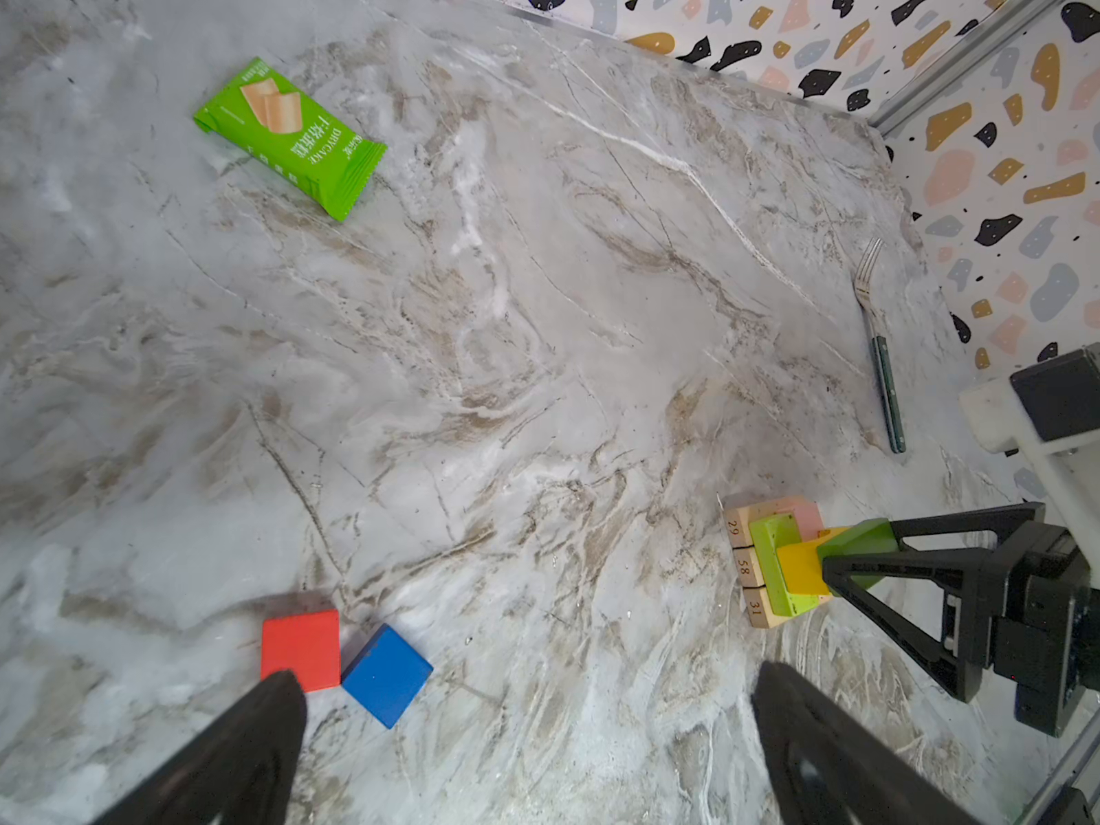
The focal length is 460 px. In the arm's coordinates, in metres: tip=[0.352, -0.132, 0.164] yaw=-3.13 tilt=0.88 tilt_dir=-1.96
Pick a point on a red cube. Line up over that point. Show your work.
Red cube: pixel (300, 640)
Going straight down, the gripper lands at: (399, 646)
Error right in the picture ~ -0.043 m
Error up in the picture ~ 0.004 m
Picture right, in the arm's axes = (cos(yaw), sin(yaw)) = (cos(-3.13), sin(-3.13)) = (-1.000, -0.012)
Picture up, in the arm's axes = (-sin(yaw), cos(yaw)) = (0.012, -1.000)
Move = error right * picture right + error up * picture up = -0.043 * (-1.000, -0.012) + 0.004 * (0.012, -1.000) = (0.043, -0.003) m
Goal = tip + move = (0.352, -0.132) + (0.043, -0.003) = (0.395, -0.135) m
Length of the move = sqrt(0.043**2 + (-0.003)**2) = 0.043 m
Already lined up (within 0.02 m)? 0.043 >= 0.02, so no
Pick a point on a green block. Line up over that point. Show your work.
Green block: pixel (771, 531)
Going straight down, the gripper lands at: (399, 646)
Error right in the picture ~ 0.239 m
Error up in the picture ~ 0.058 m
Picture right, in the arm's axes = (cos(yaw), sin(yaw)) = (cos(-3.13), sin(-3.13)) = (-1.000, -0.012)
Picture up, in the arm's axes = (-sin(yaw), cos(yaw)) = (0.012, -1.000)
Move = error right * picture right + error up * picture up = 0.239 * (-1.000, -0.012) + 0.058 * (0.012, -1.000) = (-0.238, -0.061) m
Goal = tip + move = (0.352, -0.132) + (-0.238, -0.061) = (0.114, -0.193) m
Length of the move = sqrt((-0.238)**2 + (-0.061)**2) = 0.246 m
Already lined up (within 0.02 m)? 0.246 >= 0.02, so no
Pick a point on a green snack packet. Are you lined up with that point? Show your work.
Green snack packet: pixel (258, 110)
Going straight down, the gripper lands at: (399, 646)
Error right in the picture ~ -0.096 m
Error up in the picture ~ 0.254 m
Picture right, in the arm's axes = (cos(yaw), sin(yaw)) = (cos(-3.13), sin(-3.13)) = (-1.000, -0.012)
Picture up, in the arm's axes = (-sin(yaw), cos(yaw)) = (0.012, -1.000)
Move = error right * picture right + error up * picture up = -0.096 * (-1.000, -0.012) + 0.254 * (0.012, -1.000) = (0.099, -0.253) m
Goal = tip + move = (0.352, -0.132) + (0.099, -0.253) = (0.451, -0.385) m
Length of the move = sqrt(0.099**2 + (-0.253)**2) = 0.272 m
Lined up (within 0.02 m)? 0.272 >= 0.02, so no
